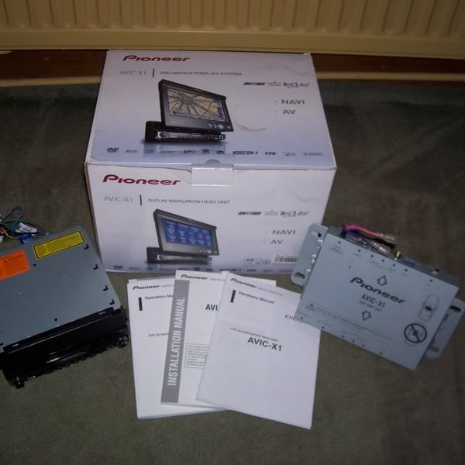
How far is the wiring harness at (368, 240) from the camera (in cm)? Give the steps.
Edges: (343, 225), (400, 253)
Physical span ≈ 8.5 cm
Span in the image = √((400 − 343)² + (253 − 225)²) = 64 px
Focal length ≈ 610 px
Depth = focal length × physical span / span in the image = 610 × 8.5 / 64 = 81.0 cm
